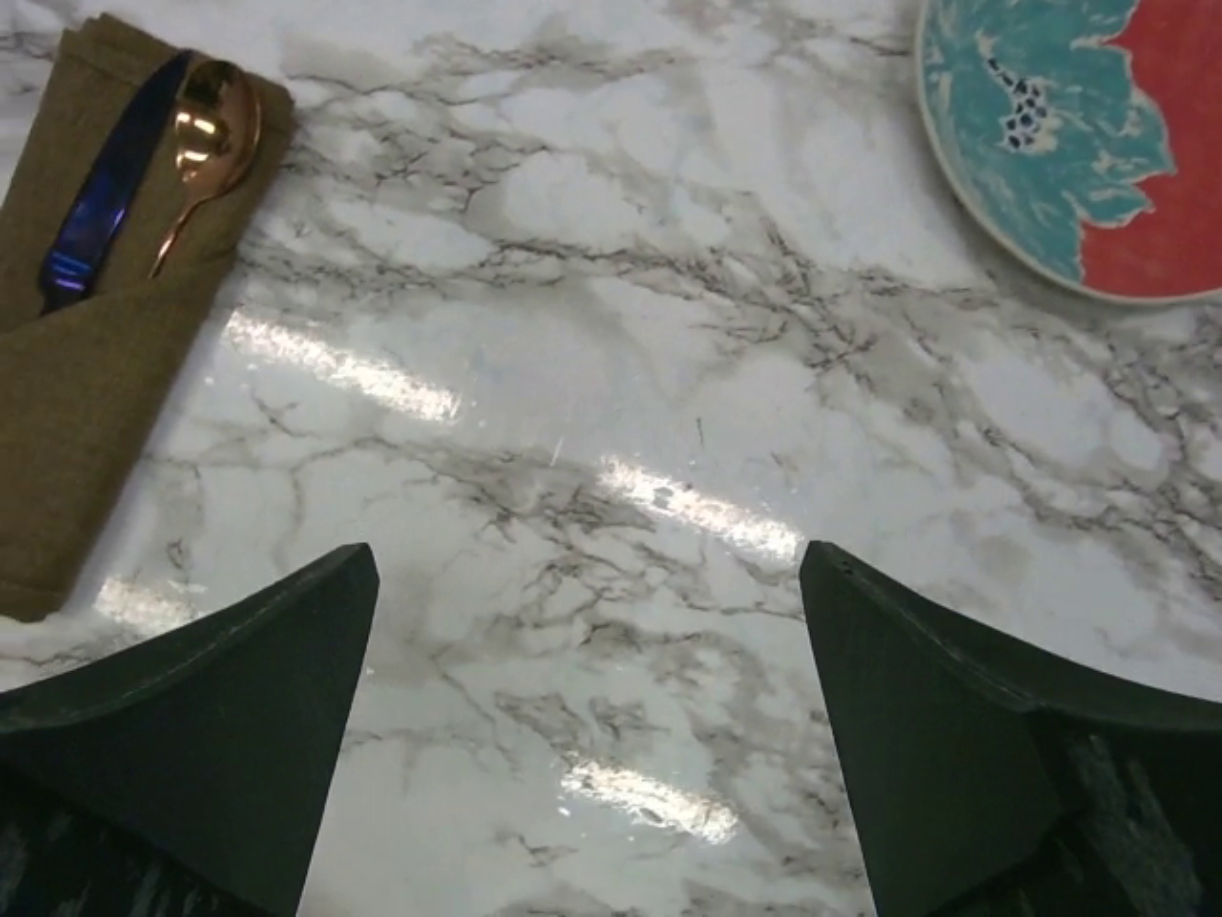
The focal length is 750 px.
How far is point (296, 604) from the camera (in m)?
0.11
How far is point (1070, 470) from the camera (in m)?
0.36
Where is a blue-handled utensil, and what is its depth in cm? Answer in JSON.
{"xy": [69, 272], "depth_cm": 30.0}
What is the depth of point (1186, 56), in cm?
37.4
